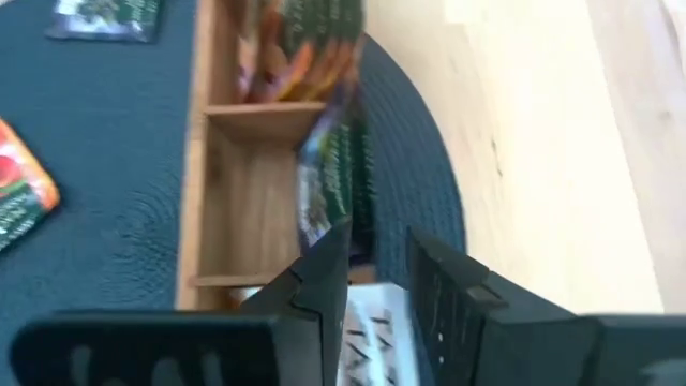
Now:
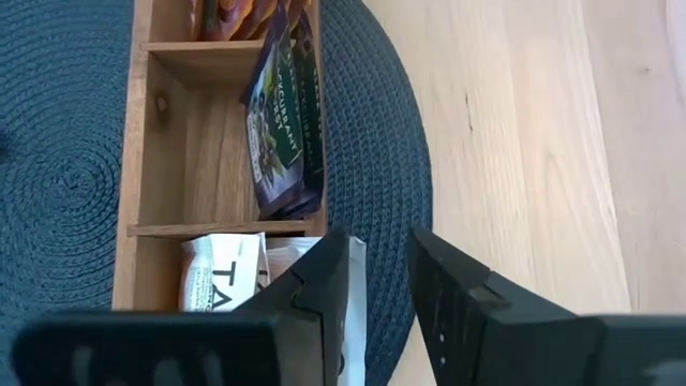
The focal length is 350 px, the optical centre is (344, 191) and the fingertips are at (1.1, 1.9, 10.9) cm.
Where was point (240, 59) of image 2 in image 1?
[290, 118]
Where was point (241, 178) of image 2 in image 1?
[284, 225]
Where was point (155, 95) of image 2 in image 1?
[209, 154]
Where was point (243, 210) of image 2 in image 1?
[287, 257]
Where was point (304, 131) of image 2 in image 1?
[355, 191]
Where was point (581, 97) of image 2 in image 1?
[606, 140]
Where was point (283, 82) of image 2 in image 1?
[338, 148]
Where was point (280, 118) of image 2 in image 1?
[332, 182]
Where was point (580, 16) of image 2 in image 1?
[598, 66]
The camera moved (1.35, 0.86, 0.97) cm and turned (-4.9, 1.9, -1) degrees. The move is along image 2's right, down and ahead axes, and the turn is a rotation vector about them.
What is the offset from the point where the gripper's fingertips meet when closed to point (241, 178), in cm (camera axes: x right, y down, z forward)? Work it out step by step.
Match in image 1: (284, 225)
Lens distortion: small
Corrected for the turn = (284, 225) rotated by (4.9, -1.9, 1) degrees = (272, 194)
Disparity in x = 272 − 241 = 31 px
Pixels from centre = 272 − 344 = -72 px
Depth = (focal length × move right − pixels from centre × move ahead) / disparity = (350 × 1.35 − (-72) × 0.97) / 31 = (472.5 − (-69.84)) / 31 = 542.34 / 31 = 17.5 cm
Right of the camera = (x − centre x) × depth / focal length = (241 − 344) × 17.5 / 350 = -5.2 cm
Down from the camera = (y − centre y) × depth / focal length = (178 − 191) × 17.5 / 350 = -0.7 cm
Offset = (right, down, depth) − fingertips = (-5.2, -0.7, 17.5) − (1.1, 1.9, 10.9) = (-6.3, -2.6, 6.6) cm
Would the fingertips close on that exact spot? no
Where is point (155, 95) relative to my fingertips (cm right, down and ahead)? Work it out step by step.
Match in image 1: (209, 154)
Lens distortion: small
Corrected for the turn = (209, 154) rotated by (4.9, -1.9, 1) degrees = (195, 120)
Disparity in x = 195 − 155 = 40 px
Pixels from centre = 195 − 344 = -149 px
Depth = (focal length × move right − pixels from centre × move ahead) / disparity = (350 × 1.35 − (-149) × 0.97) / 40 = (472.5 − (-144.53)) / 40 = 617.03 / 40 = 15.4 cm
Right of the camera = (x − centre x) × depth / focal length = (155 − 344) × 15.4 / 350 = -8.3 cm
Down from the camera = (y − centre y) × depth / focal length = (95 − 191) × 15.4 / 350 = -4.2 cm
Offset = (right, down, depth) − fingertips = (-8.3, -4.2, 15.4) − (1.1, 1.9, 10.9) = (-9.4, -6.1, 4.5) cm
Would the fingertips close on that exact spot? no
